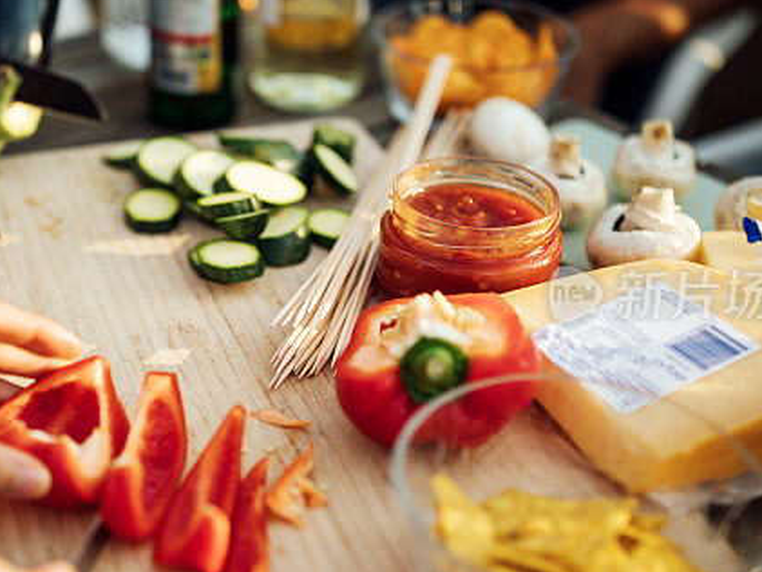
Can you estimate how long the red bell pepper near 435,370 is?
The span of the red bell pepper near 435,370 along its longest direction is 8.2 centimetres.
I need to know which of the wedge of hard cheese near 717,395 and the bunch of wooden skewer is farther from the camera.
Of the wedge of hard cheese near 717,395 and the bunch of wooden skewer, the camera is farther from the bunch of wooden skewer.
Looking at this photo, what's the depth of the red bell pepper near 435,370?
The distance from the camera to the red bell pepper near 435,370 is 52.8 centimetres.
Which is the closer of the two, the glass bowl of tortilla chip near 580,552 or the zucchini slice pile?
For the glass bowl of tortilla chip near 580,552 versus the zucchini slice pile, closer to the camera is the glass bowl of tortilla chip.
